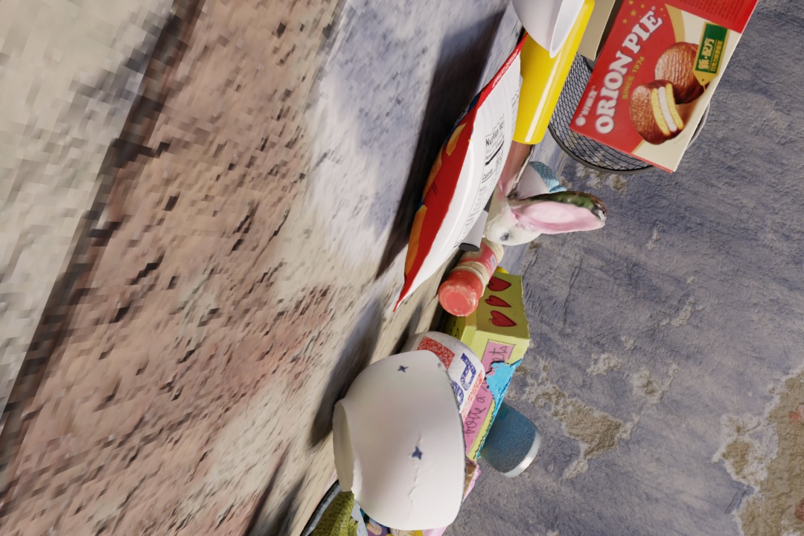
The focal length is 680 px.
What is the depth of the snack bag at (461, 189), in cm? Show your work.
Edge pixels: (520, 40), (399, 306)
Physical span ≈ 17.7 cm
Apparent span = √((520 − 399)² + (306 − 40)²) = 292 px
Distance = focal length × physical span / apparent span = 680 × 17.7 / 292 = 41.2 cm
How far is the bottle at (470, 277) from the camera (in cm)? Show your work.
Edge pixels: (487, 239), (449, 313)
Physical span ≈ 8.7 cm
Apparent span = √((487 − 449)² + (313 − 239)²) = 83 px
Distance = focal length × physical span / apparent span = 680 × 8.7 / 83 = 71.3 cm
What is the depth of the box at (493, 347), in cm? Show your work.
Edge pixels: (501, 269), (474, 459)
Physical span ≈ 22.7 cm
Apparent span = √((501 − 474)² + (459 − 269)²) = 192 px
Distance = focal length × physical span / apparent span = 680 × 22.7 / 192 = 80.4 cm
